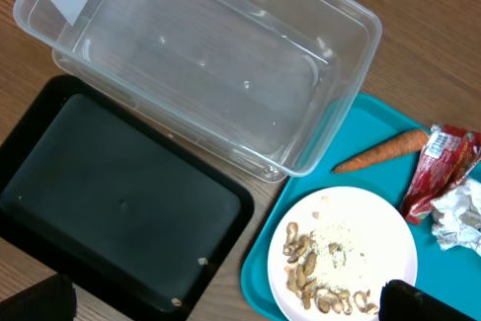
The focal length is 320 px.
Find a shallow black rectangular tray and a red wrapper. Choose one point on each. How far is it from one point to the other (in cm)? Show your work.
Shallow black rectangular tray: pixel (111, 203), depth ≈ 38.1 cm
Red wrapper: pixel (457, 147), depth ≈ 39.5 cm
Offset in the image plane ≈ 43.0 cm
Depth offset = 39.5 − 38.1 = 1.4 cm
Total distance = √(offset in the image plane² + depth offset²) = √(43.0² + 1.4²) = 43.0 cm
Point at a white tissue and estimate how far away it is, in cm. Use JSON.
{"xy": [477, 203], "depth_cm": 37.0}
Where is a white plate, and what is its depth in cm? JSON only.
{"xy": [359, 210], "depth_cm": 39.9}
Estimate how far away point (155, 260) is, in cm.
38.2
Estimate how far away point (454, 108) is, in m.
0.433
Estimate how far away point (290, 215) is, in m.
0.394
